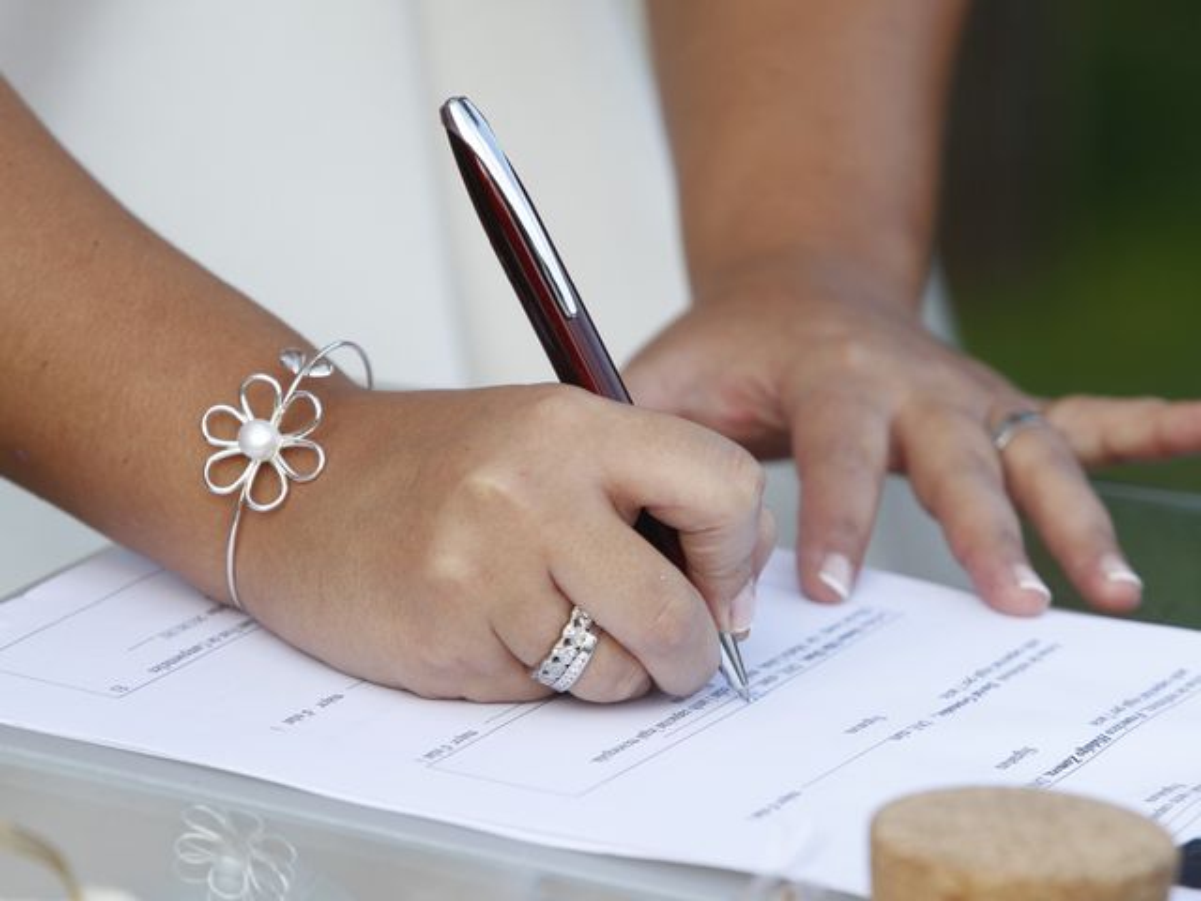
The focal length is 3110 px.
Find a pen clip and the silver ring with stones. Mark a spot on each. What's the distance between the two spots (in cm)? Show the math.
Pen clip: pixel (511, 198), depth ≈ 61.8 cm
Silver ring with stones: pixel (567, 654), depth ≈ 61.3 cm
Offset across the image ≈ 9.1 cm
Depth offset = 61.8 − 61.3 = 0.5 cm
Straight-line distance = √(offset across the image² + depth offset²) = √(9.1² + 0.5²) = 9.1 cm
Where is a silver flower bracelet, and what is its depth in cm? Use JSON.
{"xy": [271, 440], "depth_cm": 65.3}
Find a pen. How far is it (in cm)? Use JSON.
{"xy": [554, 301], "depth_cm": 62.5}
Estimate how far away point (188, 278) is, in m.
0.688
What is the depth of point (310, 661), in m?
0.647
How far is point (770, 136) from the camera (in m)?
0.914
